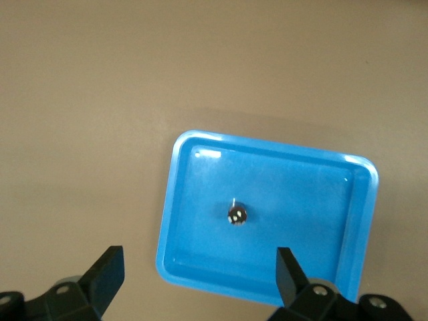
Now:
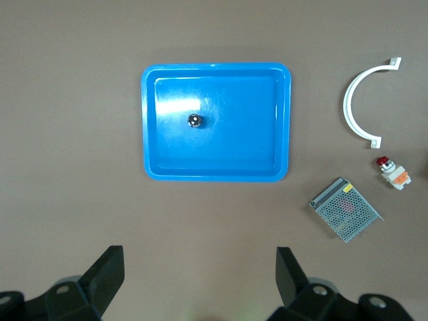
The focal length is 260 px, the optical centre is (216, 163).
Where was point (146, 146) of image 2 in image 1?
[163, 234]
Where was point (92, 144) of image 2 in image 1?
[91, 212]
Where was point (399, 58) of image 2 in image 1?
out of view
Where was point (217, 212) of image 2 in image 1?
out of view
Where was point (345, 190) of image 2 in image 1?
out of view
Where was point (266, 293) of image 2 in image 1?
out of view
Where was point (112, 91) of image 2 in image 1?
[132, 151]
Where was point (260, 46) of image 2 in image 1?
[339, 129]
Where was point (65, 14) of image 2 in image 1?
[94, 45]
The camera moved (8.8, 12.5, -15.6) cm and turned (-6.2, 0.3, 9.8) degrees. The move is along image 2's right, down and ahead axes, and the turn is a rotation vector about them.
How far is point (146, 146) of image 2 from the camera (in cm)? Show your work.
Match in image 1: (163, 234)
Lens distortion: small
Without the rotation = (163, 234) rotated by (6.2, -0.3, -9.8) degrees = (173, 213)
Shift in y = 213 - 146 = 67 px
Pixels from centre = 213 - 163 = 50 px
Depth = (focal length * move down - pixels from centre * move ahead) / shift = (260 * 12.5 - 50 * (-15.6)) / 67 = (3250 - (-780)) / 67 = 4030 / 67 = 60.1 cm
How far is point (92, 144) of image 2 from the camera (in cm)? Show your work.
Match in image 1: (91, 212)
Lens distortion: small
Without the rotation = (91, 212) rotated by (6.2, -0.3, -9.8) degrees = (99, 204)
Shift in y = 204 - 144 = 60 px
Pixels from centre = 204 - 163 = 41 px
Depth = (focal length * move down - pixels from centre * move ahead) / shift = (260 * 12.5 - 41 * (-15.6)) / 60 = (3250 - (-639.6)) / 60 = 3889.6 / 60 = 64.8 cm
